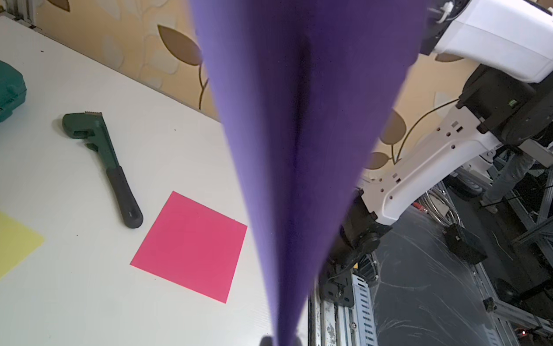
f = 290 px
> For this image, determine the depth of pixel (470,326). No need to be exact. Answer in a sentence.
Looking through the camera, pixel (470,326) is about 64 cm away.
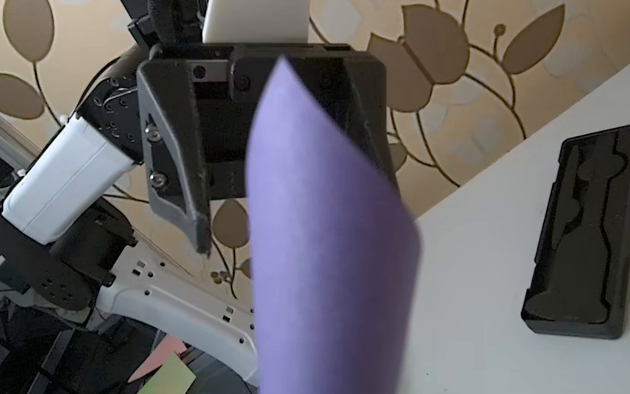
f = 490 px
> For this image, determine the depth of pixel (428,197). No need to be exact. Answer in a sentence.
Looking through the camera, pixel (428,197) is about 87 cm away.
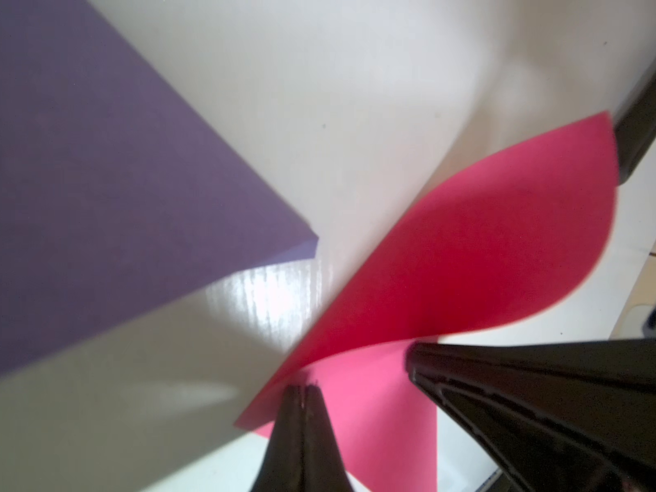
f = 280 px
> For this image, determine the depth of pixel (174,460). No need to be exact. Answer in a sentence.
Looking through the camera, pixel (174,460) is about 8 cm away.
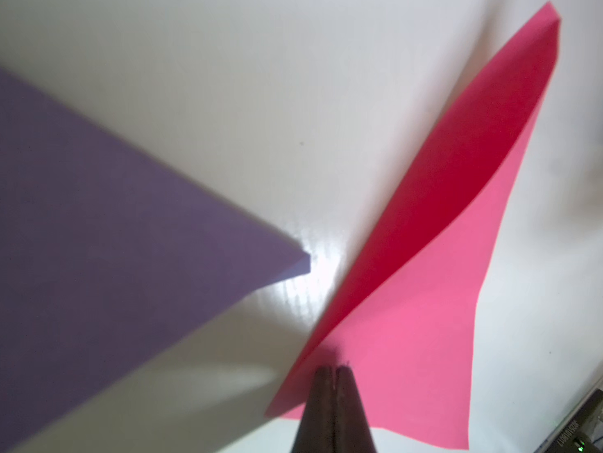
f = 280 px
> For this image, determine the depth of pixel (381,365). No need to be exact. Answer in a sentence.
Looking through the camera, pixel (381,365) is about 11 cm away.
